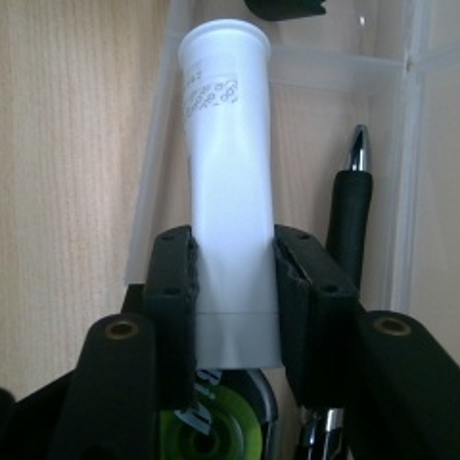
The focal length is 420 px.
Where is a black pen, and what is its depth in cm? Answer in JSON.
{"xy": [349, 209], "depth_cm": 12.3}
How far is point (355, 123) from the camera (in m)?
0.14
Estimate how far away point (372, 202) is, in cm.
13.5
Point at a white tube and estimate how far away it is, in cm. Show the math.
Position in the image: (227, 181)
Opposite edges: (191, 195), (270, 192)
Span in the image = √((270 - 191)² + (195 - 192)²) = 79 px
Real span ≈ 1.7 cm
Depth = focal length × real span / span in the image = 420 × 1.7 / 79 = 9.0 cm
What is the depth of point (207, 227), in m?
0.09
